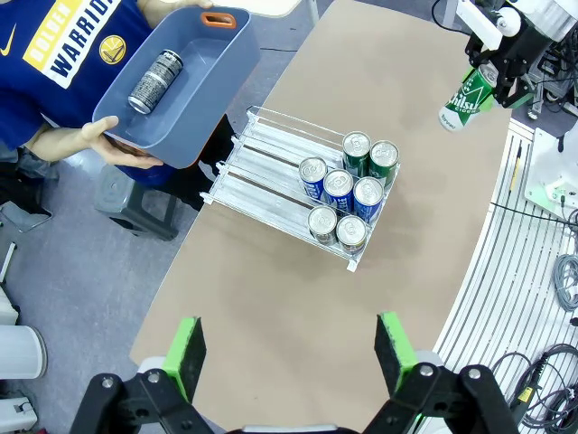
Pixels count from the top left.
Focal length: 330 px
the move from the white-based rack at <257, 183> to the blue can at <338, 184> in camera left/right, up/down, forward/back? Report lengths in metres.
0.155 m right / 0.023 m down / 0.181 m back
Quick one: in the image, is the blue can at <338, 184> down or up from the black can at <163, 71>?
down
Does the blue can at <338, 184> measure wider than 0.1 m? Answer yes or no.
no
Taking the black can at <163, 71> as the fixed target, in which direction, right or left, must the blue can at <338, 184> travel within the frame?
left
